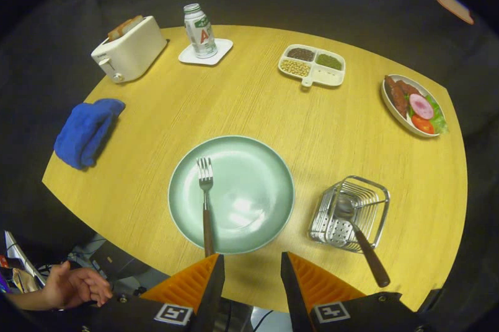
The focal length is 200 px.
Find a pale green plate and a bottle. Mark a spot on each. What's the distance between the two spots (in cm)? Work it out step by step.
Pale green plate: at (250, 157), depth ≈ 34.4 cm
Bottle: at (199, 31), depth ≈ 34.3 cm
Offset across the image ≈ 37.5 cm
Depth offset = 34.4 - 34.3 = 0.1 cm
Straight-line distance = √(offset across the image² + depth offset²) = √(37.5² + 0.1²) = 37.5 cm
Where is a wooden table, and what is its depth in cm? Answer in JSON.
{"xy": [256, 107], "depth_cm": 38.7}
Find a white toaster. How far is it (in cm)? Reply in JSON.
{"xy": [129, 48], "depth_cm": 33.8}
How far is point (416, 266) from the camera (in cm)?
26.6
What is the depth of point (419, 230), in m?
0.289
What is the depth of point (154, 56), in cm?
44.5
